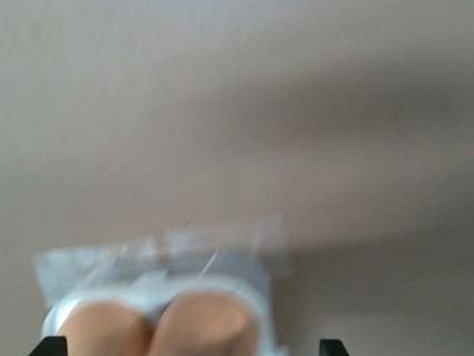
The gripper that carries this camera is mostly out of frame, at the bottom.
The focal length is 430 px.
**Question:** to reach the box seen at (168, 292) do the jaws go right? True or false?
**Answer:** false

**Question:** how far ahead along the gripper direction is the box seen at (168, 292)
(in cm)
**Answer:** approx. 1.4 cm

